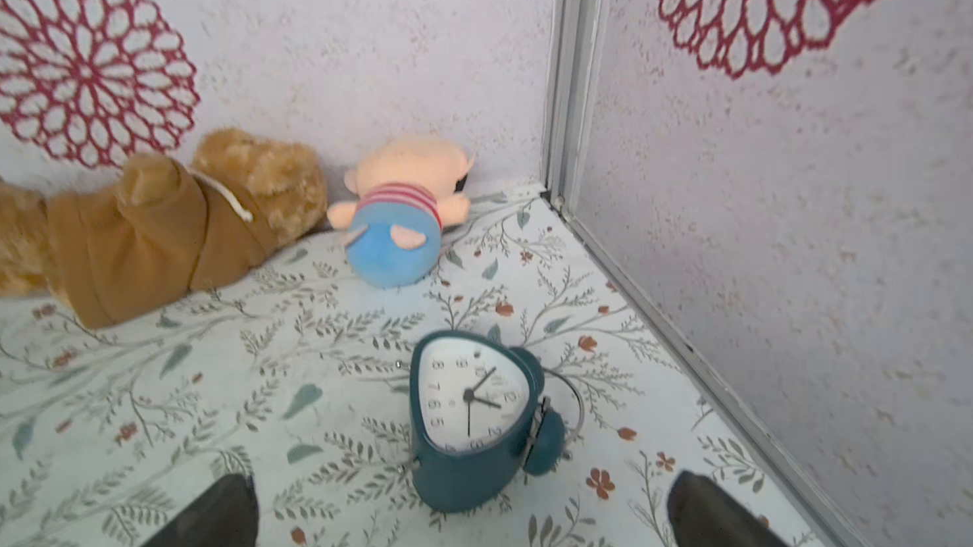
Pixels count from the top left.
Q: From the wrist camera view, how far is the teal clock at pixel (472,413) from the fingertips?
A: 6.6 inches
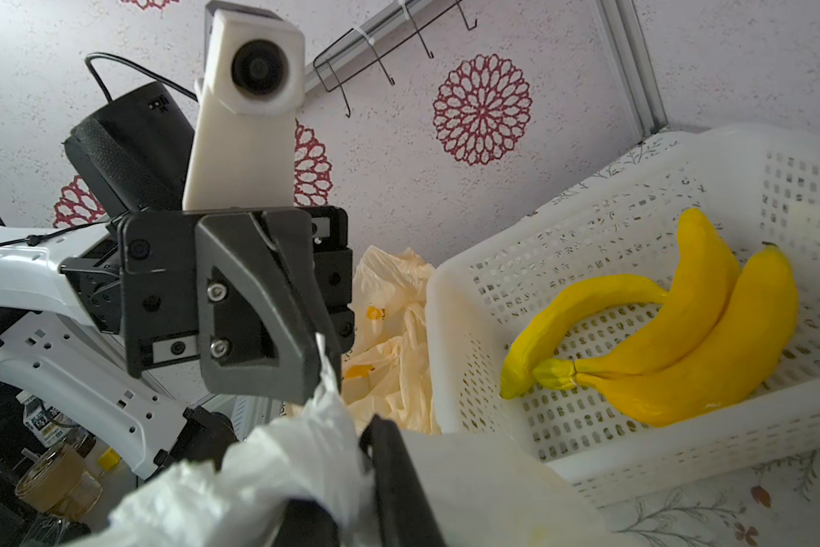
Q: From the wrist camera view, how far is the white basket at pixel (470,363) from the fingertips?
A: 13.4 inches
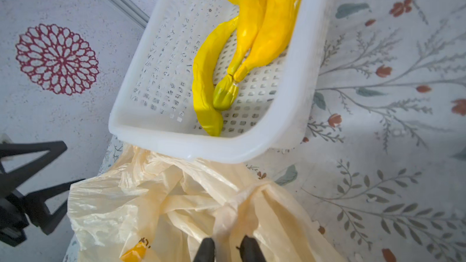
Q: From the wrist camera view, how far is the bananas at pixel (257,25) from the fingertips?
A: 8.7 inches
